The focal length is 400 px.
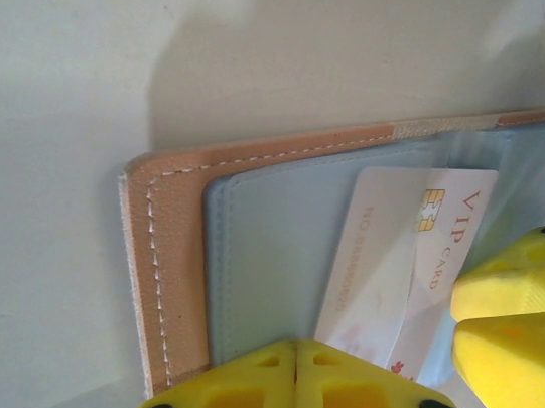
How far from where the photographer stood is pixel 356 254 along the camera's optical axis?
3.61 inches

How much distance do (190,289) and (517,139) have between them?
0.339 ft

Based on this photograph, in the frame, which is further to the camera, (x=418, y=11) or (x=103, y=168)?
(x=418, y=11)

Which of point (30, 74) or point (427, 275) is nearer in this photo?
point (30, 74)

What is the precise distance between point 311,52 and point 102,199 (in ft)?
0.142

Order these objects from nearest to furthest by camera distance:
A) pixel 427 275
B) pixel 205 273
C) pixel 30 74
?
1. pixel 30 74
2. pixel 205 273
3. pixel 427 275

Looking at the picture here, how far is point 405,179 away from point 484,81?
0.038 metres

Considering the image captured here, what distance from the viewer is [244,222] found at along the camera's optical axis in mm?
71

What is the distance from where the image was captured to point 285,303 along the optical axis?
85 mm

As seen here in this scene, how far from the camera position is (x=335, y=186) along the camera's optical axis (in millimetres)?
81

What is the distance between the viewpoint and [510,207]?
128 millimetres

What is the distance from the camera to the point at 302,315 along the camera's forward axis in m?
0.090

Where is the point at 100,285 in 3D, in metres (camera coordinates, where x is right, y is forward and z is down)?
(-0.029, 0.066, 0.014)

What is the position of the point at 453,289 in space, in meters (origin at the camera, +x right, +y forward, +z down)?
(0.058, 0.122, 0.027)

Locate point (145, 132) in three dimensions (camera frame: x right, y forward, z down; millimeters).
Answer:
(-19, 61, -11)

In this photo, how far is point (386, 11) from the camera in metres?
0.076

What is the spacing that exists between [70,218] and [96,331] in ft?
0.074

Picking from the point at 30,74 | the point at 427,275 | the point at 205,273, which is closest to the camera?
the point at 30,74

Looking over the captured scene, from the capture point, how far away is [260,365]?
78mm

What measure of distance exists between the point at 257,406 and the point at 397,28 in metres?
0.078

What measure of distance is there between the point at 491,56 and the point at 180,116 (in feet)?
0.273

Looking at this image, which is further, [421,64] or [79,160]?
[421,64]

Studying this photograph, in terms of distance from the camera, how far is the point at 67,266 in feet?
0.205
